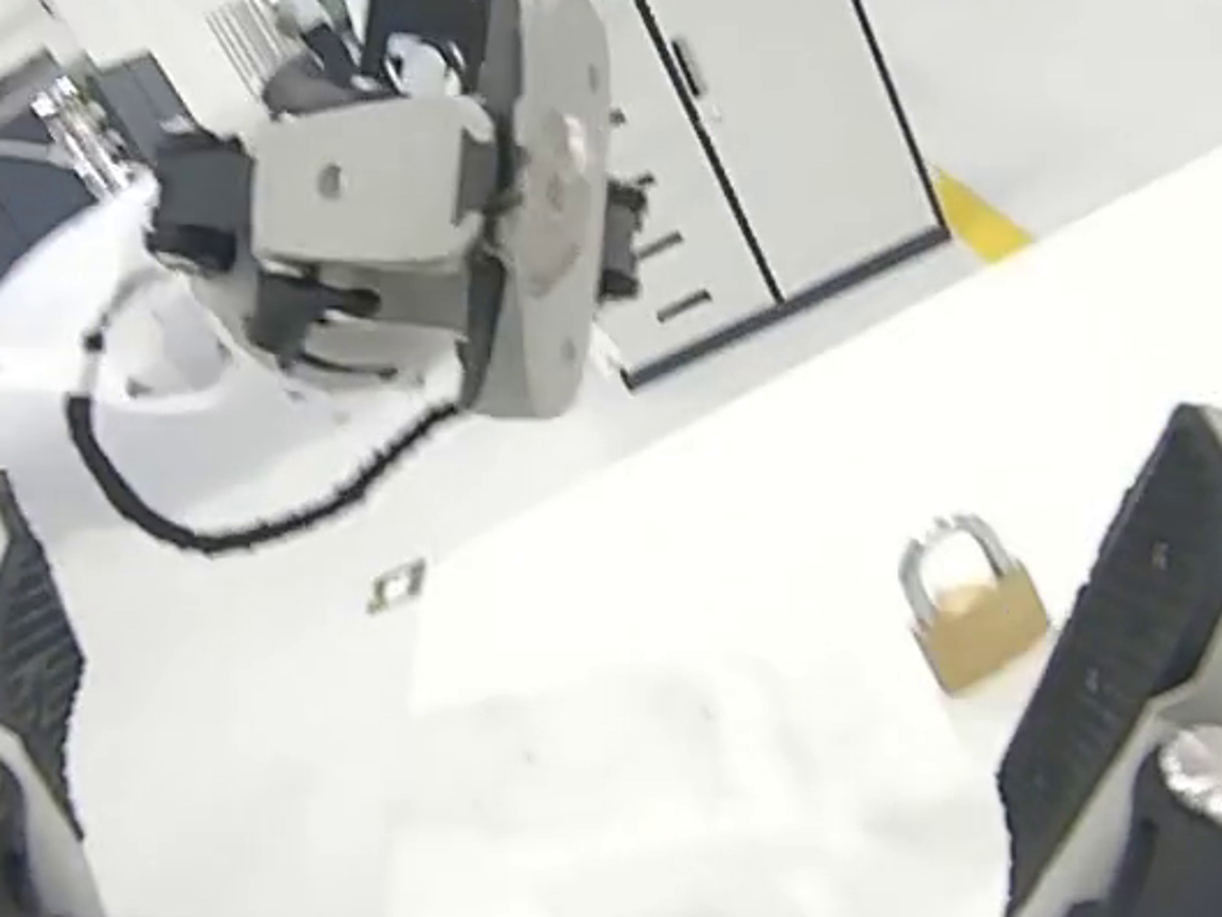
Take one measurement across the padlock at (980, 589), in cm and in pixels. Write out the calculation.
Real span: about 4.1 cm
Opposite edges: (915, 627), (1021, 566)
Span in the image = sqrt((1021 - 915)^2 + (627 - 566)^2) = 122 px
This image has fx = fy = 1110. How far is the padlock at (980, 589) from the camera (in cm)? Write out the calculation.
Distance from the camera = focal length * real span / span in the image = 1110 * 4.1 / 122 = 37.3 cm
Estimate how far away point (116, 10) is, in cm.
623.6
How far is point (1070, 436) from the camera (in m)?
0.463
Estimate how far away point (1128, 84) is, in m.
2.533
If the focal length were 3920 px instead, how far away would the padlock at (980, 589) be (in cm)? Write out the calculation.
Distance from the camera = focal length * real span / span in the image = 3920 * 4.1 / 122 = 131.7 cm
